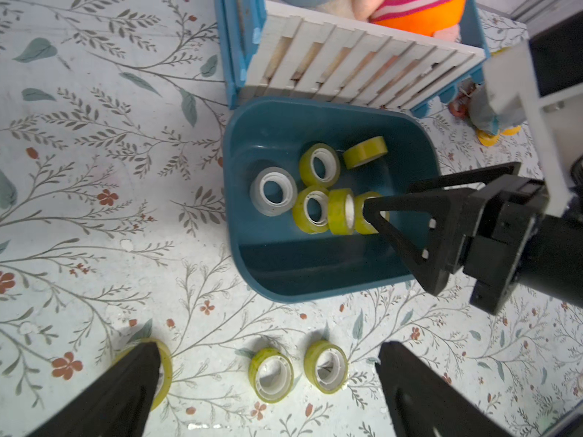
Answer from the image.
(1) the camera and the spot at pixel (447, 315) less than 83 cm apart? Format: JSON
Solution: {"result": true}
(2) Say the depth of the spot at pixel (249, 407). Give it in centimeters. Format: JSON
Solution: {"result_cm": 23.0}
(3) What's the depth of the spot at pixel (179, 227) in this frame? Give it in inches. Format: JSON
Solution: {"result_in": 9.0}
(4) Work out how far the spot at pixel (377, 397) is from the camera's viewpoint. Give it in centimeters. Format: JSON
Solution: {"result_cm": 28.8}
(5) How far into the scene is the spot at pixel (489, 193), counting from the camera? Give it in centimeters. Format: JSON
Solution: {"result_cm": 15.1}
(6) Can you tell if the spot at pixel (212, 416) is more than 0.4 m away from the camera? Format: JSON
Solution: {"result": false}
